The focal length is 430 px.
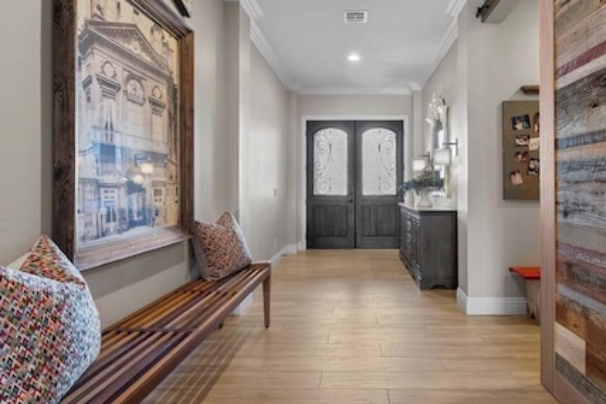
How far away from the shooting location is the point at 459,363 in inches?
101

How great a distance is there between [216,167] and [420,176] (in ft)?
10.8

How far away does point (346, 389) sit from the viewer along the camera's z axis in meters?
2.31

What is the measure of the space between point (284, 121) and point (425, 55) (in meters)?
2.59

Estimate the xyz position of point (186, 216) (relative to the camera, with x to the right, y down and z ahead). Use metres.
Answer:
(-0.73, 0.08, 2.91)

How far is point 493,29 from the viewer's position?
3424mm

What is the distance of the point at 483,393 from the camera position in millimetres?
2189

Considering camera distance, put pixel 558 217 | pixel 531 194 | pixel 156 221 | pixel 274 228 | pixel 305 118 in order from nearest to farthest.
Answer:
1. pixel 558 217
2. pixel 156 221
3. pixel 531 194
4. pixel 274 228
5. pixel 305 118

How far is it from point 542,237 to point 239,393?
177 centimetres

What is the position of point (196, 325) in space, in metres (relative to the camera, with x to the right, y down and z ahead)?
(-0.48, 0.57, 2.12)

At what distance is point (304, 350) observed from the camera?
114 inches

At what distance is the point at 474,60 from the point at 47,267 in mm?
3290

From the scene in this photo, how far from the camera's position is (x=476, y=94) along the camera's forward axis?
348 centimetres

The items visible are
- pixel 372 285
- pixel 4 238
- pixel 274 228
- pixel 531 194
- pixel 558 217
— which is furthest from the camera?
pixel 274 228

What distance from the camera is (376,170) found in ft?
24.9

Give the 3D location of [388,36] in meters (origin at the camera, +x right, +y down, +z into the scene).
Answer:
(0.96, -1.85, 4.66)

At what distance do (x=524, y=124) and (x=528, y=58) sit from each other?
1.86 feet

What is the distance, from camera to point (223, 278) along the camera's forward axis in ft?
10.2

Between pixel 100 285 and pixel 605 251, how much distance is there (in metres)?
2.15

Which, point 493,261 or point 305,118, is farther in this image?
point 305,118

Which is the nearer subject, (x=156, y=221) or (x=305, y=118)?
(x=156, y=221)

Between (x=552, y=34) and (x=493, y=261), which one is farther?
(x=493, y=261)

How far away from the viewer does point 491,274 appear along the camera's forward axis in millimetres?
3501
